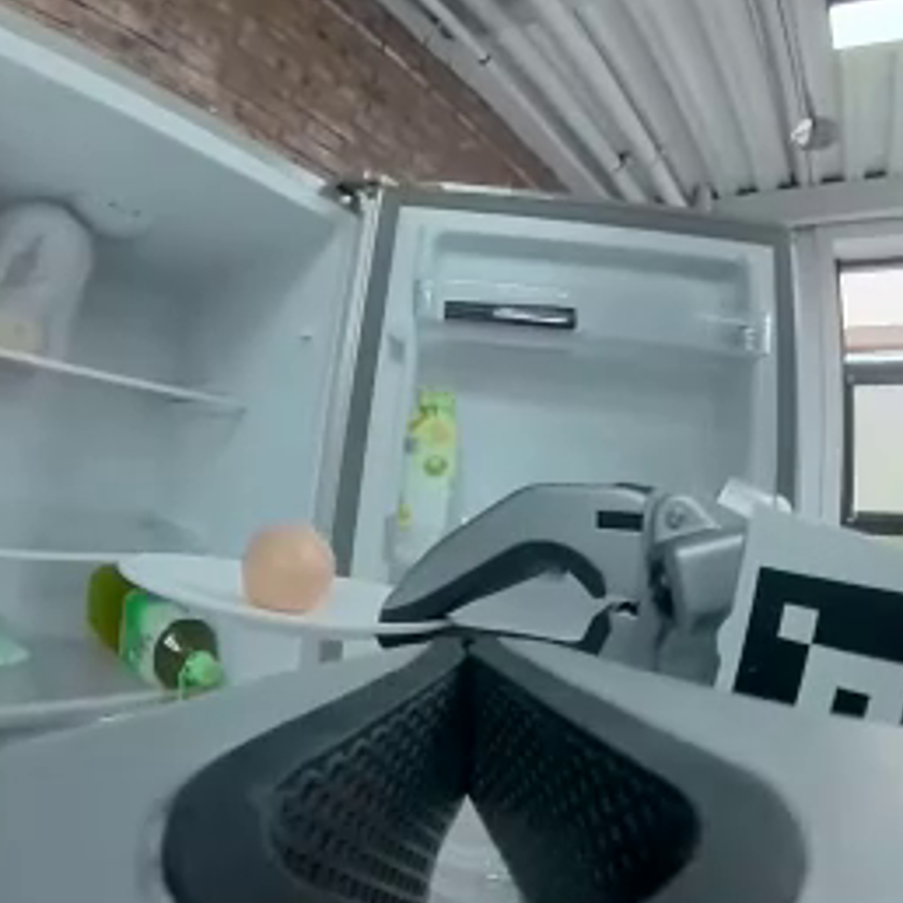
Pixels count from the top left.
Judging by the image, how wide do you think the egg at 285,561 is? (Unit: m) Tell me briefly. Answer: Close to 0.038 meters.
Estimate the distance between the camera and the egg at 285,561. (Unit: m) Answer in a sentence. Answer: It's roughly 0.205 meters from the lens.
